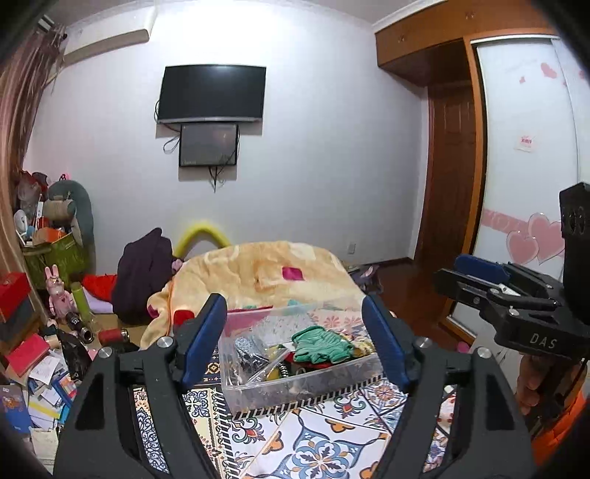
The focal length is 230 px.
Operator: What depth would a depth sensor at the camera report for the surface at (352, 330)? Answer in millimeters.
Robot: Estimated at 434 mm.
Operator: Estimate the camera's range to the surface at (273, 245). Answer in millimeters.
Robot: Looks like 973 mm.
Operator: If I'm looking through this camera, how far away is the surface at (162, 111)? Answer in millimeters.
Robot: Its depth is about 1140 mm.
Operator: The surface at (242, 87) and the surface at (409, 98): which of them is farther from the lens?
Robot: It would be the surface at (409, 98).
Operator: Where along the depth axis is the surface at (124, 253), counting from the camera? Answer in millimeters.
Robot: Looks like 832 mm.
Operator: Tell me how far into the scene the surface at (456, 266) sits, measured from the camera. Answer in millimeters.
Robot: Estimated at 176 mm.
